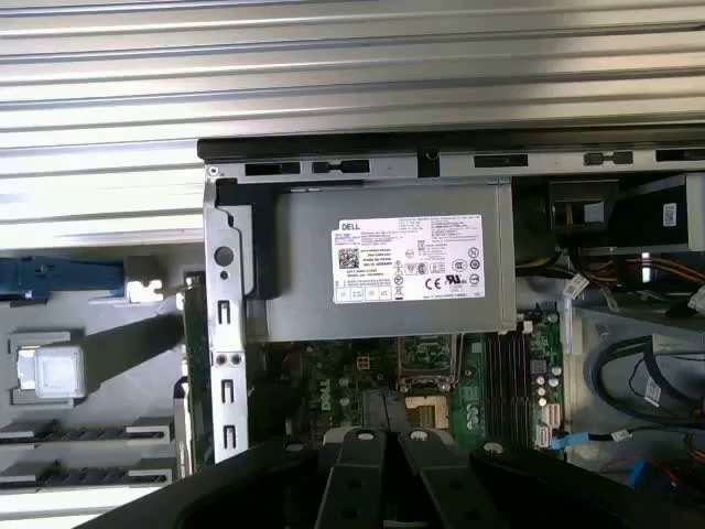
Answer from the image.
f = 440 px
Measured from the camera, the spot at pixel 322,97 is 37.5 cm away.
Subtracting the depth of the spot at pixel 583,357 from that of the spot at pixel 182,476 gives -8.3 cm.
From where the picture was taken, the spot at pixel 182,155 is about 37.6 cm away.
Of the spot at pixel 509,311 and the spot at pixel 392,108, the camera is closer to the spot at pixel 509,311.
